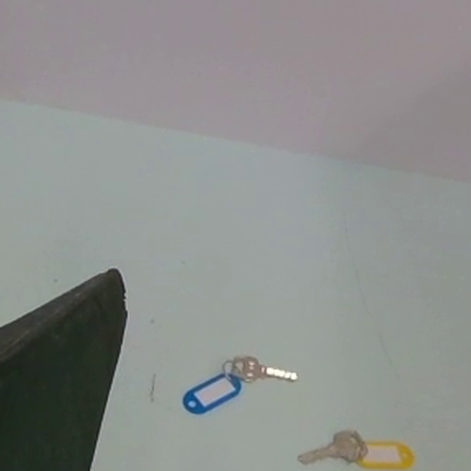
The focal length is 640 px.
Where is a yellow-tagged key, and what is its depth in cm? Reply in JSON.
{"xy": [385, 453], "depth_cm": 48.3}
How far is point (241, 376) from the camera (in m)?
0.504
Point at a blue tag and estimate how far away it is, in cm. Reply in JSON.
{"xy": [221, 388], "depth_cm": 49.0}
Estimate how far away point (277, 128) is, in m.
0.787
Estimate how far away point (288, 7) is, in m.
0.701
